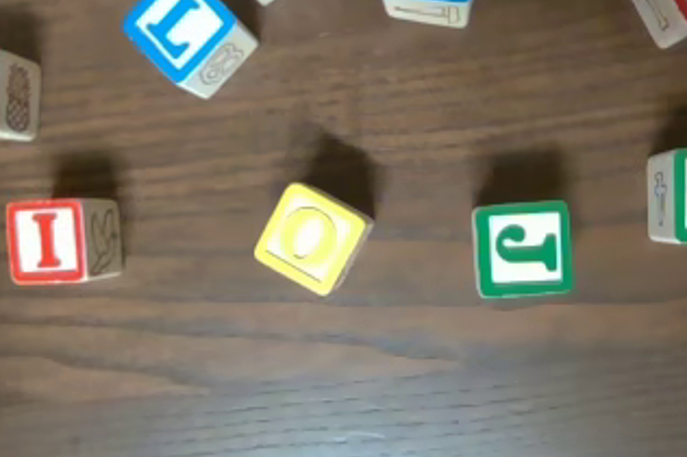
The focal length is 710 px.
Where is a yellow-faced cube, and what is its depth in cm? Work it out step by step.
Pixel: (318, 229)
Endpoints: (273, 218), (351, 260)
Size in the image = sqrt((351 - 273)^2 + (260 - 218)^2) = 89 px
Physical size: about 3.0 cm
Distance = focal length * physical size / size in the image = 710 * 3.0 / 89 = 23.9 cm
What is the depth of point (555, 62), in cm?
25.2
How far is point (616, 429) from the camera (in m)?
0.263
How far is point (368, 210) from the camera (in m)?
0.267
